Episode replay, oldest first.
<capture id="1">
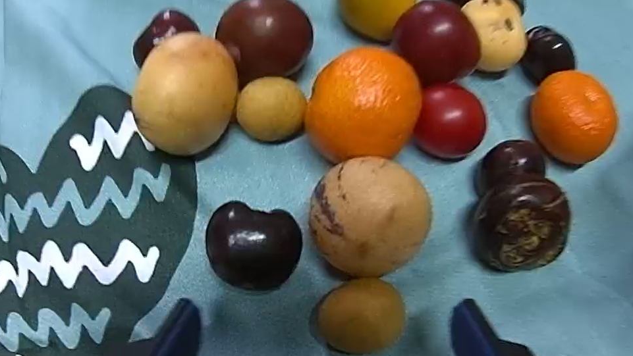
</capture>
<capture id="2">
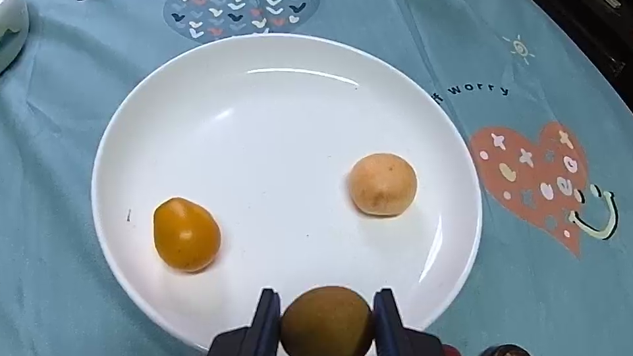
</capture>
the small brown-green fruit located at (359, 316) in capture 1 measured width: 3.0 centimetres
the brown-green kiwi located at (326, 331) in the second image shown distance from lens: 11.1 centimetres
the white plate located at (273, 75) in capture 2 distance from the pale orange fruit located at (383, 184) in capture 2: 13.0 centimetres
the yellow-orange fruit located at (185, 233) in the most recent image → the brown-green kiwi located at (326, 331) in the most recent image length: 12.3 centimetres
